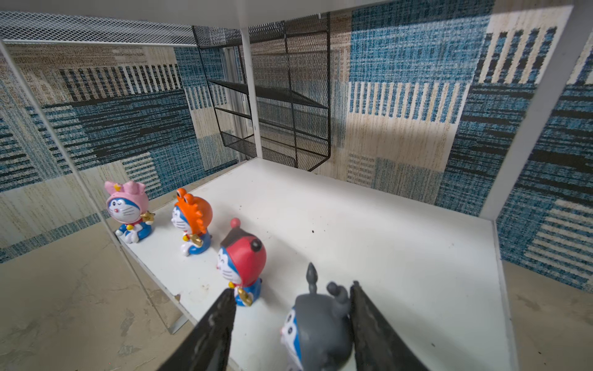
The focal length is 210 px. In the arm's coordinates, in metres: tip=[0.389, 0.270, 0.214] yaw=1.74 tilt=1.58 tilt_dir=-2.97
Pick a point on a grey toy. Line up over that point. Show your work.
Grey toy: pixel (316, 331)
Going straight down, the gripper lands at: (291, 302)
Gap right in the picture: about 0.009 m
Gap up in the picture: about -0.016 m
Picture right, in the arm's axes = (cos(yaw), sin(yaw)) = (cos(1.74), sin(1.74)) = (-0.168, 0.986)
Picture up, in the arm's axes = (-sin(yaw), cos(yaw)) = (-0.986, -0.168)
Move = gap right * picture right + gap up * picture up = 0.009 * (-0.168, 0.986) + (-0.016) * (-0.986, -0.168) = (0.014, 0.012) m
Goal = tip + move = (0.389, 0.270) + (0.014, 0.012) = (0.403, 0.282) m
Length of the move = sqrt(0.014^2 + 0.012^2) = 0.018 m
Lined up already (within 0.02 m)? 0.018 < 0.02, so yes
